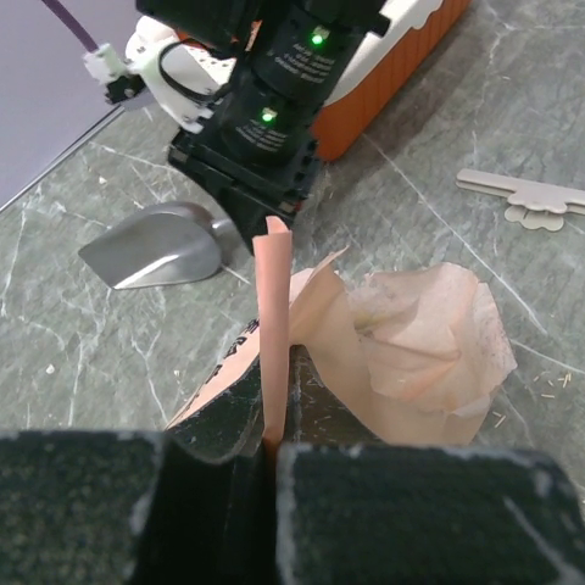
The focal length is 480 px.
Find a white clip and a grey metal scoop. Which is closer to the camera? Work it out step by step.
White clip: at (538, 204), depth ≈ 37.9 cm
Grey metal scoop: at (167, 244), depth ≈ 45.2 cm
Depths: 37.9 < 45.2
Closer: white clip
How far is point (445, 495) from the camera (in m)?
0.032
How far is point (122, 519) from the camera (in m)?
0.031
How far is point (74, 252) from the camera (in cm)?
52.8
